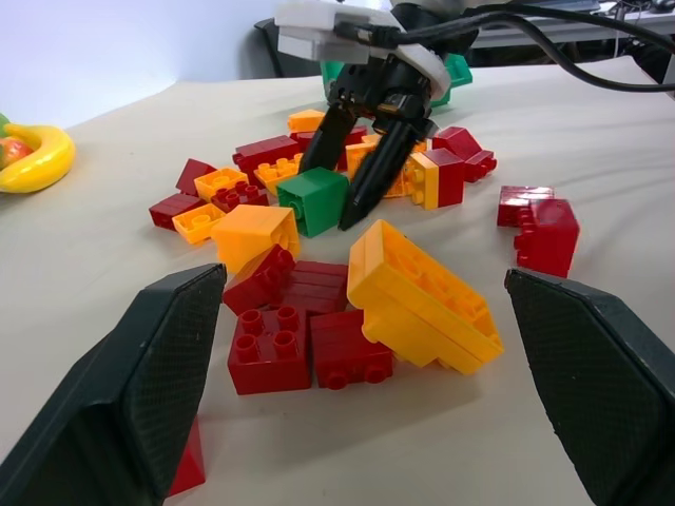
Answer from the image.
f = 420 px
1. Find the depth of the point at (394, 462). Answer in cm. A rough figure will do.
15 centimeters
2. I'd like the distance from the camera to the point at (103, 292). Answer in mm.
249 millimeters
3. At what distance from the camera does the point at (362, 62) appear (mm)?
237 millimeters
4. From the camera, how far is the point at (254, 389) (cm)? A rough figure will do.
18 centimeters
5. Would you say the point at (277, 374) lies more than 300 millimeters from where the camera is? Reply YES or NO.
NO
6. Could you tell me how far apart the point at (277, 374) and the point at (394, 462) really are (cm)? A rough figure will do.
6 centimeters
